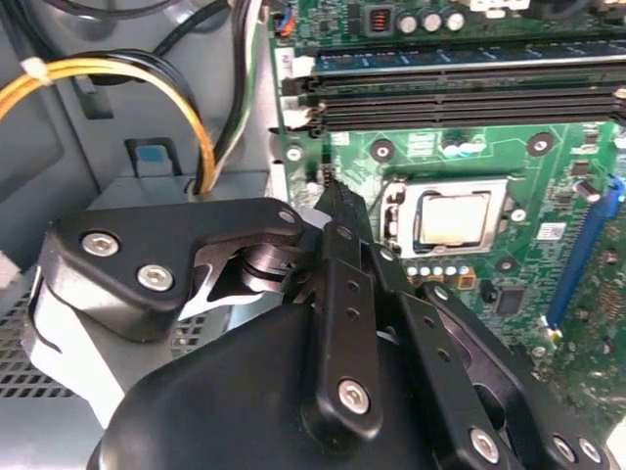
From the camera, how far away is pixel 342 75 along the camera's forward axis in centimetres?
16.5

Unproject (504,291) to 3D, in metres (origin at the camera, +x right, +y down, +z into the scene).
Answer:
(0.118, 0.037, 0.237)

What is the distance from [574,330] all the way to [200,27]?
0.839 ft

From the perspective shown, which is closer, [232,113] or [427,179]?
[232,113]

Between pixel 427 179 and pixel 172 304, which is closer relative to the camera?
pixel 172 304

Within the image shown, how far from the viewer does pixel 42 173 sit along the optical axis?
0.180 meters

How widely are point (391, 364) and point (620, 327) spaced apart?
0.545 feet

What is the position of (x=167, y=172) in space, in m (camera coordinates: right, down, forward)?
(-0.078, -0.032, 0.210)

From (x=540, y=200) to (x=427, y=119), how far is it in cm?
7.9

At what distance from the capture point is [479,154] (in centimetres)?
18.9

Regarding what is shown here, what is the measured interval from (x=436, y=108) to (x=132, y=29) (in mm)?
141

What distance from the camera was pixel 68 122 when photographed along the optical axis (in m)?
0.197

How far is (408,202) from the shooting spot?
0.658 feet

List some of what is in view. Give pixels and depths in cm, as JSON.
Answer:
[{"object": "cpu", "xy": [452, 217], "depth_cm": 20.3}]

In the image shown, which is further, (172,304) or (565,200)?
(565,200)

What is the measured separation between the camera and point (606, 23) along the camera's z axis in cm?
15.3

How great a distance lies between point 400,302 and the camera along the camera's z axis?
10.1 centimetres

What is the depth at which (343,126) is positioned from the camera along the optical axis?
179 millimetres
